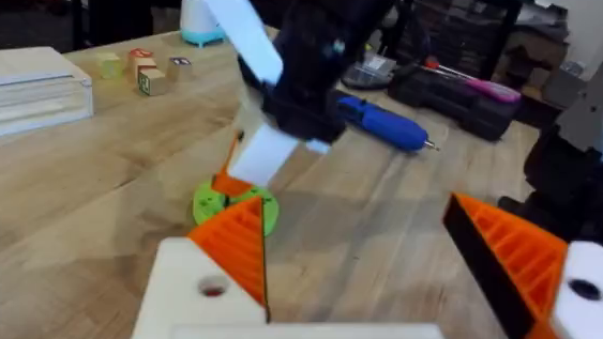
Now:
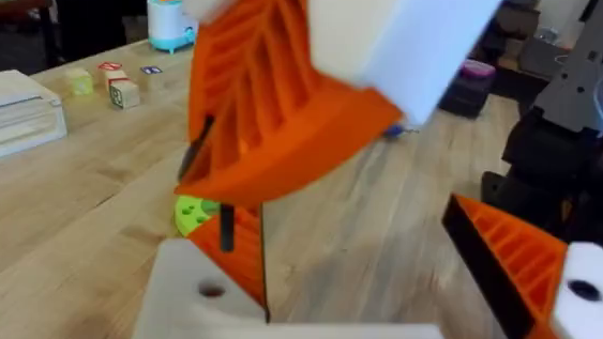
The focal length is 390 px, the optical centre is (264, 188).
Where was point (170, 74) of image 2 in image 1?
[198, 67]
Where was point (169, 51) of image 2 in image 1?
[198, 45]
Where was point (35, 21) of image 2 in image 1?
[66, 3]
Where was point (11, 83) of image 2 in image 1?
[44, 59]
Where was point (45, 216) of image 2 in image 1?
[66, 192]
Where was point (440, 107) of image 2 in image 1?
[462, 127]
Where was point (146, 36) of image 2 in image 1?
[176, 28]
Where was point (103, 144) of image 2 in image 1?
[127, 128]
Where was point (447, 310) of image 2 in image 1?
[454, 328]
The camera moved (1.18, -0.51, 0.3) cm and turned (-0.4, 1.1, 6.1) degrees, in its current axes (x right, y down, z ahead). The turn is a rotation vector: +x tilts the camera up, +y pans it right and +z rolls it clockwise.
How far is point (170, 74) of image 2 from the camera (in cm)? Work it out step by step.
Same point in image 1: (198, 67)
Lens distortion: small
Without the rotation = (198, 67) rotated by (0.4, -1.1, -6.1) degrees = (177, 72)
Parallax in x = 177 − 170 = 7 px, too small to triangulate
Estimated depth ≈ 70.6 cm
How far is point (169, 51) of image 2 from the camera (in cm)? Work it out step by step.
Same point in image 1: (198, 45)
Lens distortion: small
Without the rotation = (198, 45) rotated by (0.4, -1.1, -6.1) degrees = (175, 50)
Parallax in x = 175 − 169 = 6 px, too small to triangulate
Estimated depth ≈ 79.9 cm
